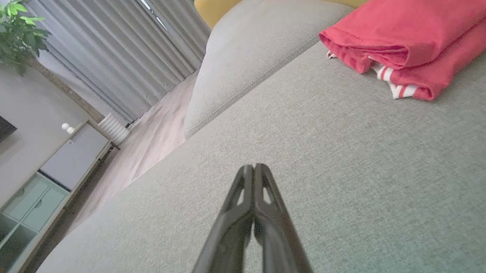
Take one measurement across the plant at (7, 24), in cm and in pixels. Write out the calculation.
Real size ≈ 67.1 cm
Endpoints: (0, 64), (12, 0)
Size in pixels = √((12 - 0)² + (64 - 0)²) = 65 px
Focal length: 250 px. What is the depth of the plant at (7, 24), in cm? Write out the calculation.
Depth = focal length · real size / size in pixels = 250 · 67.1 / 65 = 258.1 cm
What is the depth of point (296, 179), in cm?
21.4
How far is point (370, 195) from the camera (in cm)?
16.8
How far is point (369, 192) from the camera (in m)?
0.169
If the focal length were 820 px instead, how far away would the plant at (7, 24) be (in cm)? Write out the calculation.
Depth = focal length · real size / size in pixels = 820 · 67.1 / 65 = 846.5 cm
